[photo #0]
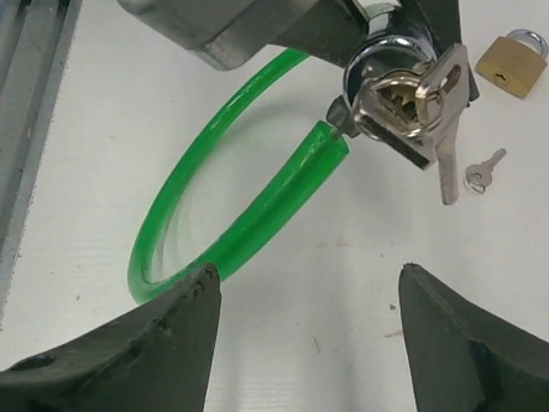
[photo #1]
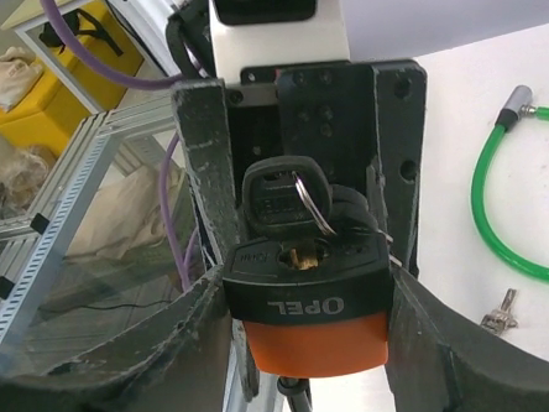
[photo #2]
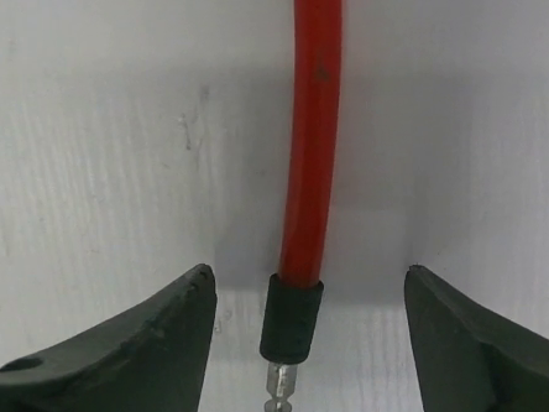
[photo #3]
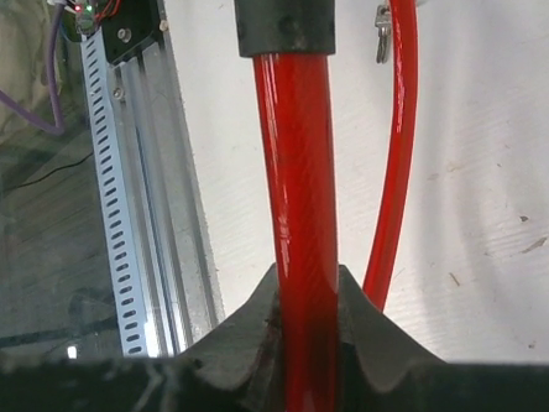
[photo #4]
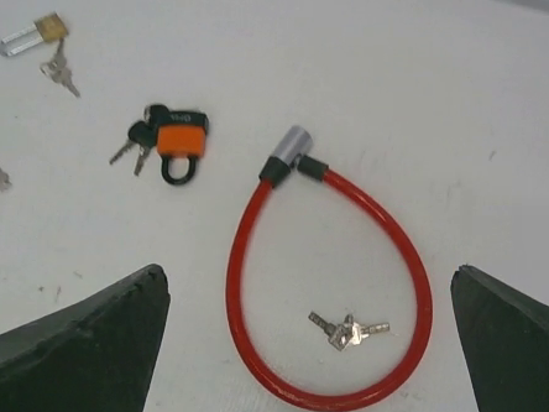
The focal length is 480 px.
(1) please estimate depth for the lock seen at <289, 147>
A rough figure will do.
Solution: About 44 cm from the camera.
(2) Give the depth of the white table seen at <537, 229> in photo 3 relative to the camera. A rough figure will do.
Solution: 26 cm, roughly.
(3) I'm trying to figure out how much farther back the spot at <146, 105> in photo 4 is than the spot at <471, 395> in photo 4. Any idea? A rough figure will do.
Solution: 14 cm, approximately.
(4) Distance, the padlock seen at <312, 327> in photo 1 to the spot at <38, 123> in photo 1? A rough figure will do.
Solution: Approximately 275 cm.
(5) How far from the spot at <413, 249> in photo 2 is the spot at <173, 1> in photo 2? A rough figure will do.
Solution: approx 10 cm
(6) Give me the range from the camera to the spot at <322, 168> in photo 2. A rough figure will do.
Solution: About 14 cm.
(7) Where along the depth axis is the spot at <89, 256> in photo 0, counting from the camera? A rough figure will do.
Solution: Approximately 31 cm.
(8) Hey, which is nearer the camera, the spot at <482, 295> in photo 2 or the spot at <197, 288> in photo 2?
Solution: The spot at <197, 288> in photo 2 is in front.
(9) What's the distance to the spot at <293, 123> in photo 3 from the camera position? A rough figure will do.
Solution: Depth: 9 cm.
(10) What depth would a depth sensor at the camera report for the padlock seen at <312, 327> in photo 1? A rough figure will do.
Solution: Roughly 13 cm.
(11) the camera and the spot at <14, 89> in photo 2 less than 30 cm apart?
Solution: Yes
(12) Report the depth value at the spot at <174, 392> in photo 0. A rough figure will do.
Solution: About 10 cm from the camera.
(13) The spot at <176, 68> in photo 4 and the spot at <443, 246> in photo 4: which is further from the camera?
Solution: The spot at <176, 68> in photo 4 is further away.
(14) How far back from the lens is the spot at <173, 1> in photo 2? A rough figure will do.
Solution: Roughly 14 cm.
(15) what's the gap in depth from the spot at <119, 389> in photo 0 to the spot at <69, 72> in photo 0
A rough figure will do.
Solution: 30 cm farther.
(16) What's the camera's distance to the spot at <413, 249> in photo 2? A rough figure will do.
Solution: About 15 cm from the camera.
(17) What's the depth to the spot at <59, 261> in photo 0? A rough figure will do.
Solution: About 31 cm from the camera.
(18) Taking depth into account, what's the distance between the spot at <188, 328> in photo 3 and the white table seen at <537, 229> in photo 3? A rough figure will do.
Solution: Looks like 28 cm.
